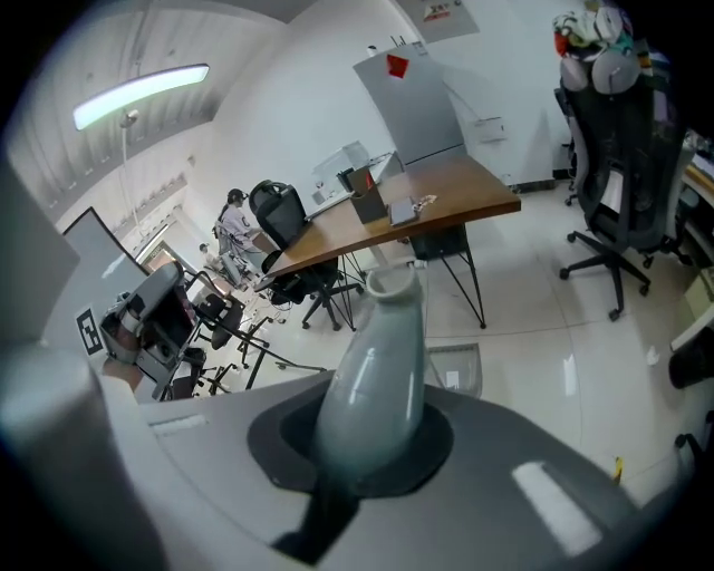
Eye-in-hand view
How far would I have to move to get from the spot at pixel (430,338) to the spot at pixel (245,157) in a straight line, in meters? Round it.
3.13 m
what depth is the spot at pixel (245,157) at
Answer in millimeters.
1833 mm
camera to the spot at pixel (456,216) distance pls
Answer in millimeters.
341 mm
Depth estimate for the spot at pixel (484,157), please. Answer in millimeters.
1145 mm
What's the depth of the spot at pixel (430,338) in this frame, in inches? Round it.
36 in
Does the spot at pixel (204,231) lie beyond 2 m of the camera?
Yes
